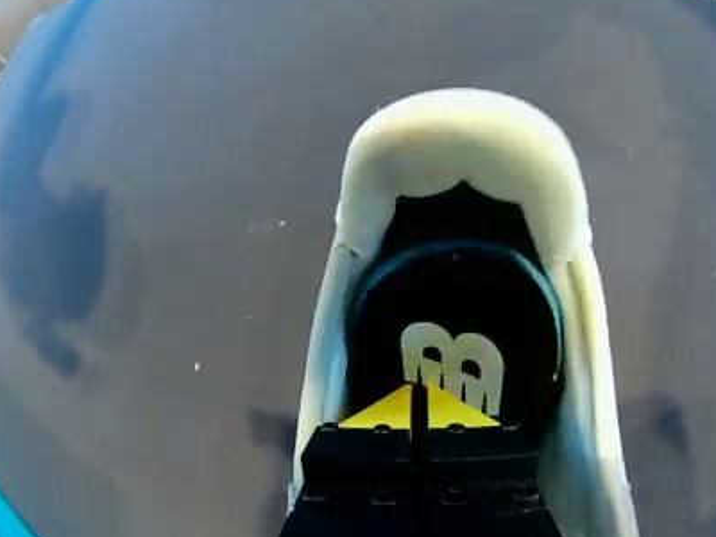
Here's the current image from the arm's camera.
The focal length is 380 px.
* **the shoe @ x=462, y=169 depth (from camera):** 6.3 cm
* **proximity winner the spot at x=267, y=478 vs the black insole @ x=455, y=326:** the black insole @ x=455, y=326
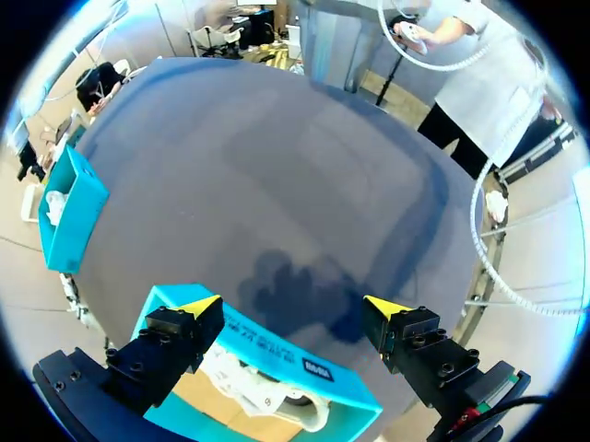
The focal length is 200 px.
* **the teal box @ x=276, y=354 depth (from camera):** 23.2 cm
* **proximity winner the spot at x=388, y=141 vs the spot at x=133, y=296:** the spot at x=133, y=296
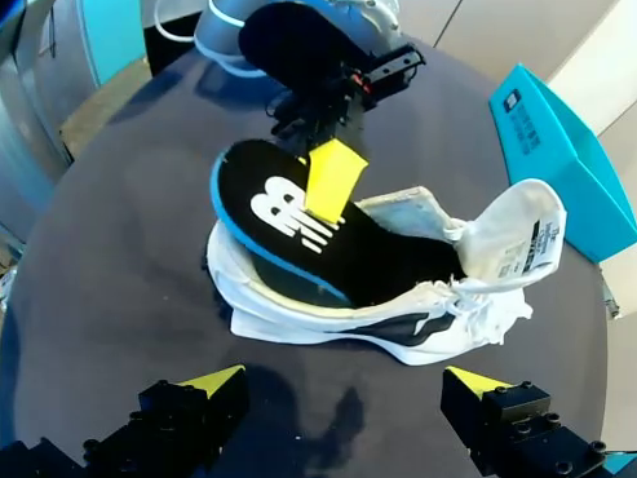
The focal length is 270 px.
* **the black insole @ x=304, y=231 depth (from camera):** 13.5 cm
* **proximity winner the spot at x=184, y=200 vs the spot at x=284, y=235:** the spot at x=284, y=235
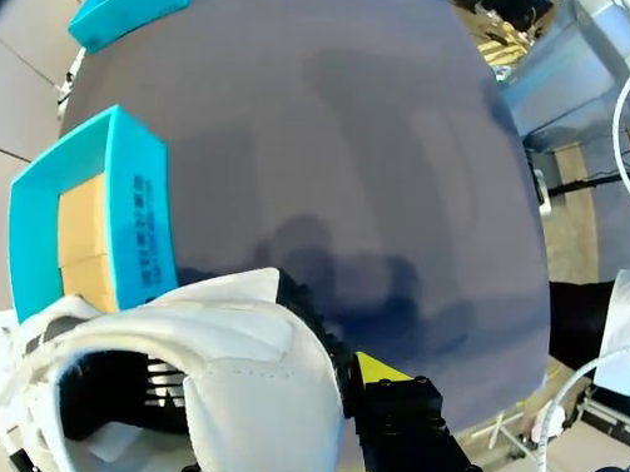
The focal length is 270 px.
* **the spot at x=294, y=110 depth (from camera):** 37.1 cm
